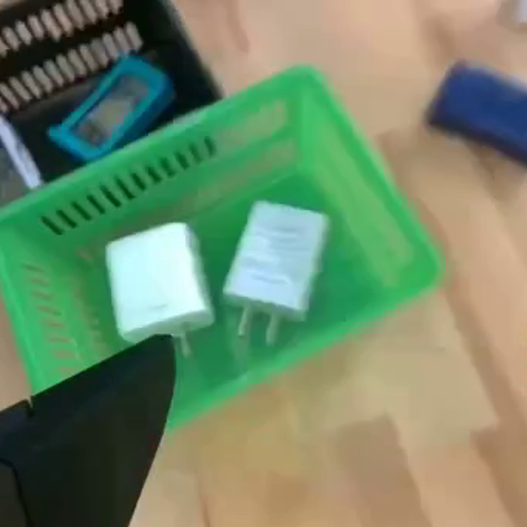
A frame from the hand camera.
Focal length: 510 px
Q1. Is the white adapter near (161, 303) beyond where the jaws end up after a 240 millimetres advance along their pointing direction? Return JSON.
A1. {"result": false}

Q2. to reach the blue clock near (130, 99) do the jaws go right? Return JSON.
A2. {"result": false}

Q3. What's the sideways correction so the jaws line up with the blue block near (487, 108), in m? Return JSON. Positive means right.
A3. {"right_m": 0.073}

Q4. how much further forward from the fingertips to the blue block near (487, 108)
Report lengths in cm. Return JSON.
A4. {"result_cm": 16.6}

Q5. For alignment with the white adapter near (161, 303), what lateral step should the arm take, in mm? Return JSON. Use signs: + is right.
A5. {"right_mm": -77}

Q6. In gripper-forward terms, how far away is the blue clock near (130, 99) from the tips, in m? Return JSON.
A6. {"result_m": 0.187}

